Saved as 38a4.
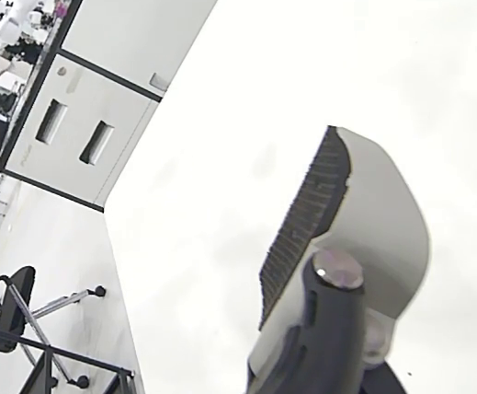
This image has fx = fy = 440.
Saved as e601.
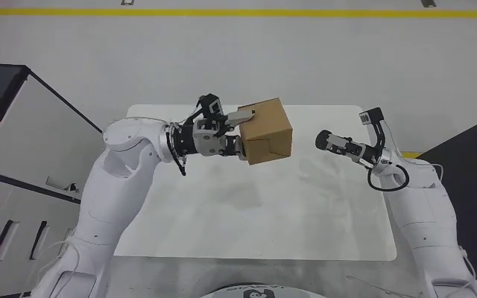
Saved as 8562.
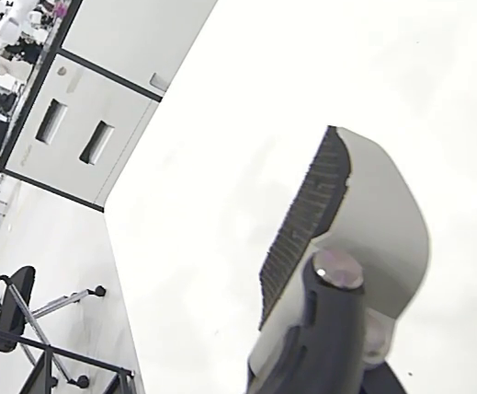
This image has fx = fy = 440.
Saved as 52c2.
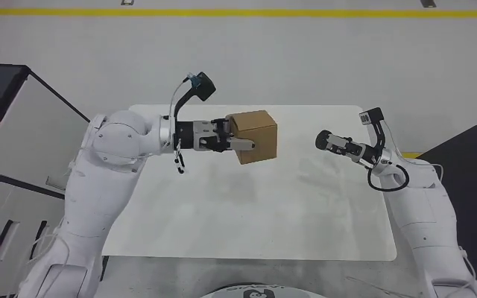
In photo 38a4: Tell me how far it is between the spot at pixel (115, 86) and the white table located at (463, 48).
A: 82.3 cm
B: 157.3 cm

A

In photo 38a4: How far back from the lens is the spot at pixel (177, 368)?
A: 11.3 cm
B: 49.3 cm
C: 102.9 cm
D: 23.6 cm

B

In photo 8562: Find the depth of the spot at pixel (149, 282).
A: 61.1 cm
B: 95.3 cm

A

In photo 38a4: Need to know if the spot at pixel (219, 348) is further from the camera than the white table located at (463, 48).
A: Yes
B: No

A

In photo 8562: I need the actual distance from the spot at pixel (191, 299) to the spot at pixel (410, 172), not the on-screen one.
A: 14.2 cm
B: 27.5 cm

B

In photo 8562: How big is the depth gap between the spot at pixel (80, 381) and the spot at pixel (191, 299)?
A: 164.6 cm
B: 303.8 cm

A

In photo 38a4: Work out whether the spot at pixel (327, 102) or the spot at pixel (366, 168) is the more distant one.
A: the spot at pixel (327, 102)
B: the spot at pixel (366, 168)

A

